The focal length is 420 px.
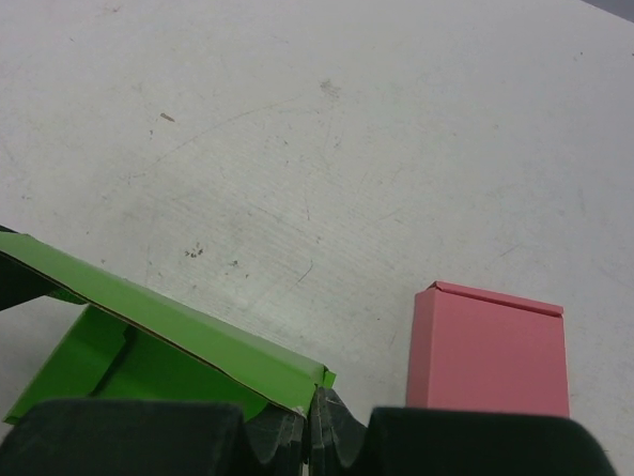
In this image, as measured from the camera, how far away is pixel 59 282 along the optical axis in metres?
0.130

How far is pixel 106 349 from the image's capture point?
20.1 centimetres

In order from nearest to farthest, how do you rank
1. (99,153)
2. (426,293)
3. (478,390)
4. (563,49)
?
(478,390) < (426,293) < (99,153) < (563,49)

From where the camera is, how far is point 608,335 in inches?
11.01

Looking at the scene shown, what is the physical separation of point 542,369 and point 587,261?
0.355 feet

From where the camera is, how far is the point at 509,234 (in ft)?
0.991

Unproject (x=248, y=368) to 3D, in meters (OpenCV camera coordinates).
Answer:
(-0.020, 0.037, 0.120)

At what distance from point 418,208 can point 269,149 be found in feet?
0.379

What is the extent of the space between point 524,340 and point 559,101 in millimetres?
232

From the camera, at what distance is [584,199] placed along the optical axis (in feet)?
1.060

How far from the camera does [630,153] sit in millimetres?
349

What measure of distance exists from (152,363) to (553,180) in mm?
310

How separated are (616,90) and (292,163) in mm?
305

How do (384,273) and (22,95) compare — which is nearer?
(384,273)

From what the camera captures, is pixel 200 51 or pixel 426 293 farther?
pixel 200 51

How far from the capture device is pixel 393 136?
0.326 meters

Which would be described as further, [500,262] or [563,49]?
[563,49]

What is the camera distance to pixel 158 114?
307 mm

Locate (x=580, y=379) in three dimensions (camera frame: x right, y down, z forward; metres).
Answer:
(0.164, 0.088, 0.265)

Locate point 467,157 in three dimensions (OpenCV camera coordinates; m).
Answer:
(0.116, -0.062, 0.326)

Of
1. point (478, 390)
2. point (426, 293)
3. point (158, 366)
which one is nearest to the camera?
point (158, 366)

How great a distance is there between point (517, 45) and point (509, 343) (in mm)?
289

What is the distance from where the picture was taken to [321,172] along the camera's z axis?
11.96 inches
